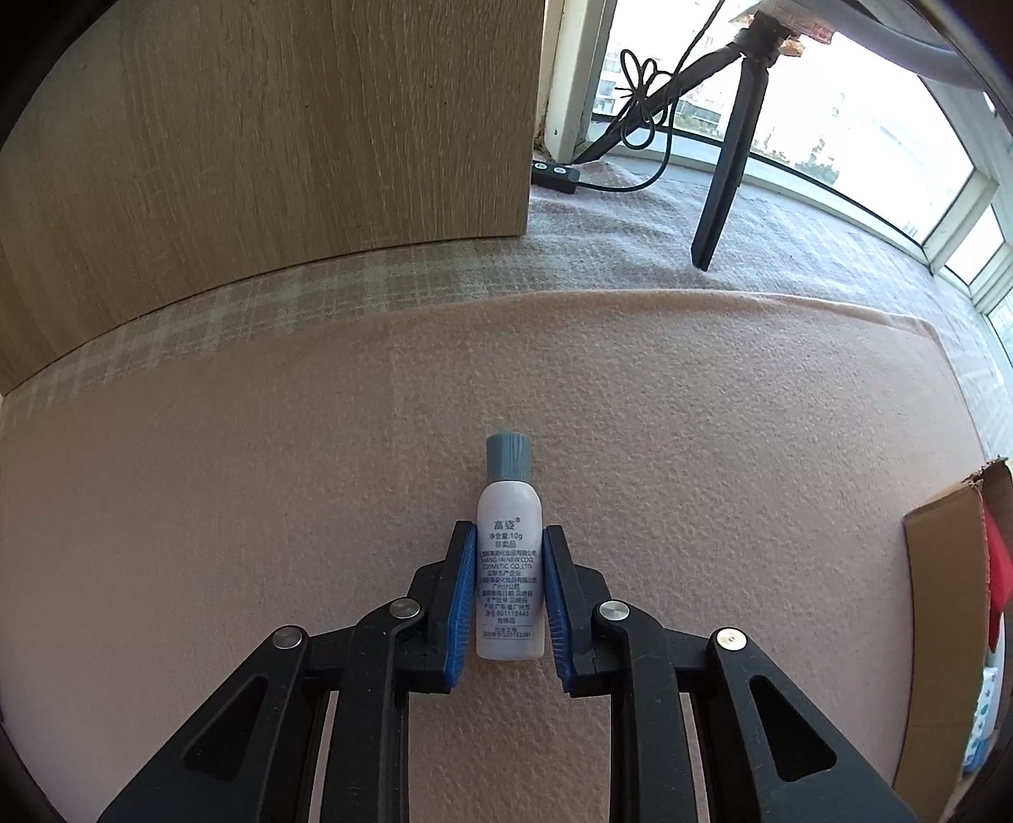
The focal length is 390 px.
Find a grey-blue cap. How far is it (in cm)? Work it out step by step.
Location: (509, 458)
Edge pixels: (508, 431), (508, 480)
Size in the image = 480 - 431 = 49 px
True size ≈ 1.6 cm
Depth = focal length × true size / size in the image = 390 × 1.6 / 49 = 12.7 cm
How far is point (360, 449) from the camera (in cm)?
13.9
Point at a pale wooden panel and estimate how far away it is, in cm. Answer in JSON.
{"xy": [273, 139], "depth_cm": 12.1}
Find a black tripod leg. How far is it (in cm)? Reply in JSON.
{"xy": [727, 170], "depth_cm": 17.0}
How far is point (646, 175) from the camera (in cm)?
26.2
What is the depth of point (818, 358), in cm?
18.5
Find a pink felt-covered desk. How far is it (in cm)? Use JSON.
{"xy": [252, 506], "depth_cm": 12.5}
